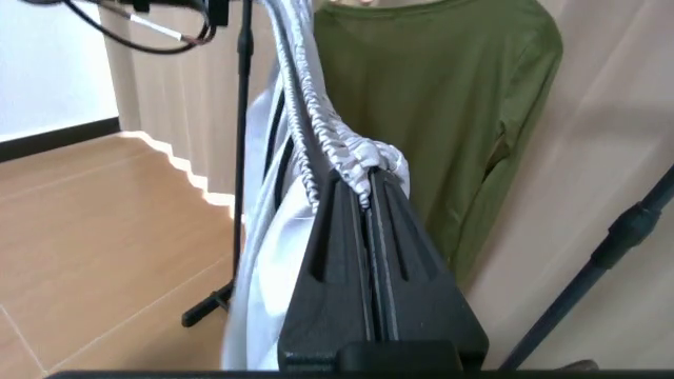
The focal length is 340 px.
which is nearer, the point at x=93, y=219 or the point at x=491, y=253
That's the point at x=491, y=253.
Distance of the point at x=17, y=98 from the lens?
Approximately 1.36 metres.
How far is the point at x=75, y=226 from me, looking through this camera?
Somewhere near 1.17 metres.
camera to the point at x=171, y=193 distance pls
Looks like 1.34 metres.
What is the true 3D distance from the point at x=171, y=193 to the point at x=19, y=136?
Approximately 0.72 metres.
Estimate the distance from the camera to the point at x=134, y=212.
I'd say 1.25 metres.
